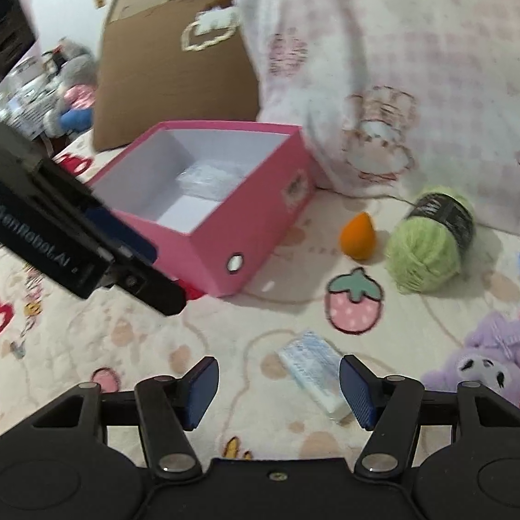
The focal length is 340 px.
Prompt: Between the green yarn ball and the orange egg-shaped sponge, which is tinier in actual size?
Response: orange egg-shaped sponge

Prompt: Imagine someone sliding the pink box located at 212,244 over to the orange egg-shaped sponge. Right or left, in the image?
Response: right

Prompt: In screen terms, is the pink box located at 212,244 up or down from the plush toy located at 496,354?
Response: up

Prompt: In the picture, would the pink box located at 212,244 be moved right or left to get to the plush toy?
Response: right

Prompt: To end up at the plush toy, does the orange egg-shaped sponge have to move farther from the camera or closer to it?
Response: closer

Prompt: Assuming the camera doesn't move, which way should the green yarn ball be pushed sideways so it sits in the horizontal centre of the image?
Response: left

Prompt: is the green yarn ball down or up from the plush toy in the frame
Response: up

